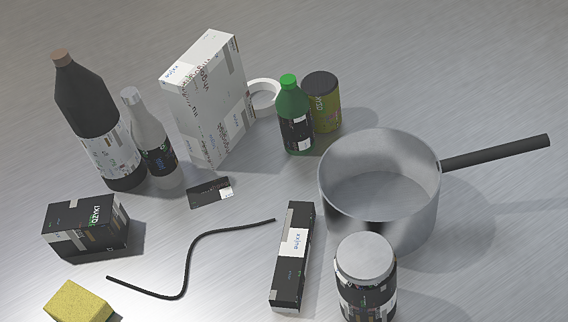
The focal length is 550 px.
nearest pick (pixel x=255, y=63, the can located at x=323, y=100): the can located at x=323, y=100
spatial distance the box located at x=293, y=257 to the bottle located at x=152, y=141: 33 centimetres
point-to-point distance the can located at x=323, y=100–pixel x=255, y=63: 32 centimetres
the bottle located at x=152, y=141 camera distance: 100 centimetres
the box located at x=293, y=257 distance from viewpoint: 90 centimetres
